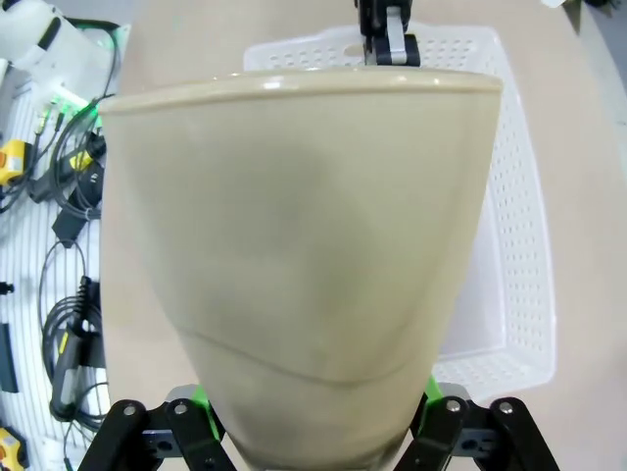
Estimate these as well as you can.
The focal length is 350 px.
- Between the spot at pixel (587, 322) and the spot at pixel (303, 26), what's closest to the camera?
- The spot at pixel (587, 322)
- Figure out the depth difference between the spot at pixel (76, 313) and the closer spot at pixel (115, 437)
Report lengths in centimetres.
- 38.4 centimetres
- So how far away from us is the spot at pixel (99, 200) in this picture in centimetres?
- 49.9 centimetres
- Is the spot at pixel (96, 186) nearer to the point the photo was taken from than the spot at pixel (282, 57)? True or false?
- False
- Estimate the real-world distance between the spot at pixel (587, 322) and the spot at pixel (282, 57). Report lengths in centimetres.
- 37.2 centimetres
